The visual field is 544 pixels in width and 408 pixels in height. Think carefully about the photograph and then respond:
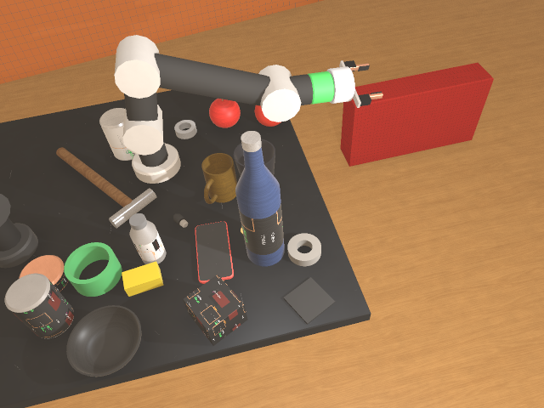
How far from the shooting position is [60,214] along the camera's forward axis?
100.8 centimetres

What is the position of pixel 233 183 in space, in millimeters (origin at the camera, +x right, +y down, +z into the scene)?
(-84, -45, 974)

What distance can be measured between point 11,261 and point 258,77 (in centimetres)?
62.4

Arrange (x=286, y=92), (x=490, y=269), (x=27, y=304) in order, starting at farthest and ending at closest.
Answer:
(x=490, y=269) → (x=286, y=92) → (x=27, y=304)

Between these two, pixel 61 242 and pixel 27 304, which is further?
pixel 61 242

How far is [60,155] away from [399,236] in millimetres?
1456

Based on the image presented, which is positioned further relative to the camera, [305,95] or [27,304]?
[305,95]

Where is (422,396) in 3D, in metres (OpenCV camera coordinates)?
(0.530, 0.676, 1.579)

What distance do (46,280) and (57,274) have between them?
0.328 feet

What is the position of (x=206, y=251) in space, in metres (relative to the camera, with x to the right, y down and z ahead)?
(-0.133, 0.095, 0.907)

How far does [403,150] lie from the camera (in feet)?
7.654

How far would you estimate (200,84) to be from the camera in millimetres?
893

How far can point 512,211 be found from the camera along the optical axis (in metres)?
2.078

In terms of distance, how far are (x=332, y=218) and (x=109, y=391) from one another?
118.0cm

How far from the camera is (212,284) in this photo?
79.6 cm

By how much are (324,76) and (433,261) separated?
4.095ft

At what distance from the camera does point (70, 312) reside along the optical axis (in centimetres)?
82.2

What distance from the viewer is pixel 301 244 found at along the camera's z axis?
0.905 metres

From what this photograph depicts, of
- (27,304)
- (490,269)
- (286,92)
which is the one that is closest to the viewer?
(27,304)

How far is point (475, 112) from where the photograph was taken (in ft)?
7.373

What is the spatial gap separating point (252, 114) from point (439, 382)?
116.7cm

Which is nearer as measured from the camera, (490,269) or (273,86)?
(273,86)

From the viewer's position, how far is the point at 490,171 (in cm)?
224.7
